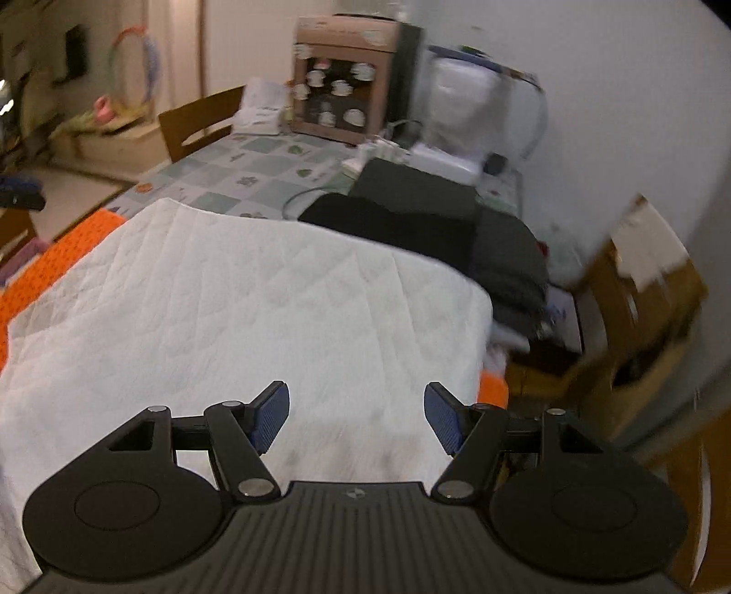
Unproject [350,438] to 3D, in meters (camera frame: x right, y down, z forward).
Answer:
(-0.004, 0.104, 0.253)

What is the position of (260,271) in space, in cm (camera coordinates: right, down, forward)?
(-10.5, -3.9, 36.4)

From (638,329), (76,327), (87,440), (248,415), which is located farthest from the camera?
(638,329)

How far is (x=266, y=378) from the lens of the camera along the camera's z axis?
292 mm

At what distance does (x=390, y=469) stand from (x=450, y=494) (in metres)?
0.210

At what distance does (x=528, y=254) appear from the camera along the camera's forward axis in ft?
1.356

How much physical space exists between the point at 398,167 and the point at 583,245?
781mm

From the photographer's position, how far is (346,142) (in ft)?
2.619

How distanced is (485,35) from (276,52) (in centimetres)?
66.0

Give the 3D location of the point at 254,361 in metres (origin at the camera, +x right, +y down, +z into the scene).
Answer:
(-0.094, 0.051, 0.304)

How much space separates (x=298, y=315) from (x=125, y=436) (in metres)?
0.255

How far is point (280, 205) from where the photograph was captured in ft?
1.856

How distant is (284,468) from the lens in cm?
23.6

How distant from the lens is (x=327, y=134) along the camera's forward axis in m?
0.804

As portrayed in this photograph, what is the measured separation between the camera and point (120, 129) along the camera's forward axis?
2.173 metres

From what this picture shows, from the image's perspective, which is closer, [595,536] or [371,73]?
[595,536]

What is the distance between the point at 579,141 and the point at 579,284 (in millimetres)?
438

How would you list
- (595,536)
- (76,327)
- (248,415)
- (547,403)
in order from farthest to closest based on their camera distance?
(547,403) > (76,327) > (248,415) > (595,536)

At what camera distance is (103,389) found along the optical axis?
27.3cm

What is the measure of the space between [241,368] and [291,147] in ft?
2.082

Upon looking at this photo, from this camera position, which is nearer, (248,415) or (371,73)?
(248,415)

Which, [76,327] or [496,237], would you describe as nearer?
[76,327]

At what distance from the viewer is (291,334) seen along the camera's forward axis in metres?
0.312
